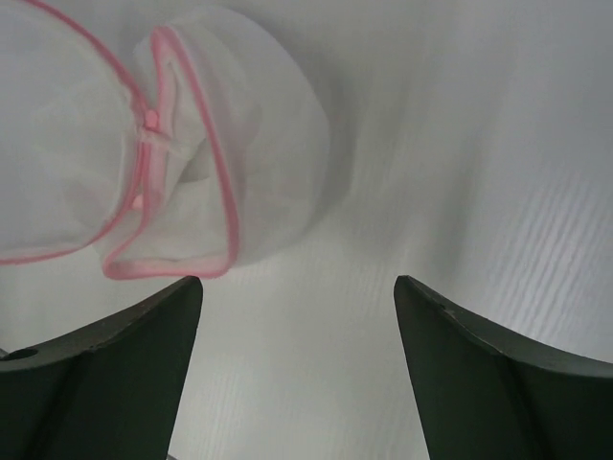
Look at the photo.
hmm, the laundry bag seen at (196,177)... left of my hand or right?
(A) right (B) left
B
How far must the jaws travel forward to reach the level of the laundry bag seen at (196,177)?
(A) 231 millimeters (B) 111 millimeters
B
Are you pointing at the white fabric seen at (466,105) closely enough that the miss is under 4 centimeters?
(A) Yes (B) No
B
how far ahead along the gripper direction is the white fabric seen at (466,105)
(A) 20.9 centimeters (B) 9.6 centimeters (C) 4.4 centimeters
B
